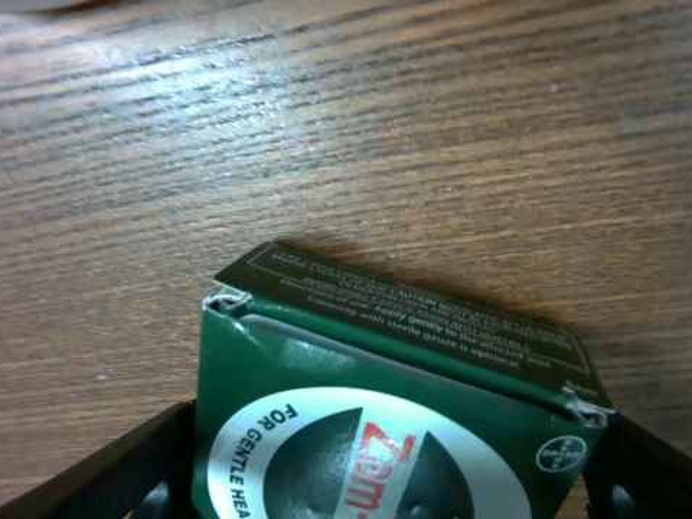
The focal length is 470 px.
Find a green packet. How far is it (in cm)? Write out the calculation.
Pixel: (401, 402)
Endpoints: (199, 378), (608, 401)
Size in the image = sqrt((608 - 199)^2 + (401 - 378)^2) = 410 px
True size: about 6.5 cm
Depth = focal length * true size / size in the image = 470 * 6.5 / 410 = 7.5 cm
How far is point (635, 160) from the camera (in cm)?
8.1
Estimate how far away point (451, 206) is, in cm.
8.9
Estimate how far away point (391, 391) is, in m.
0.070
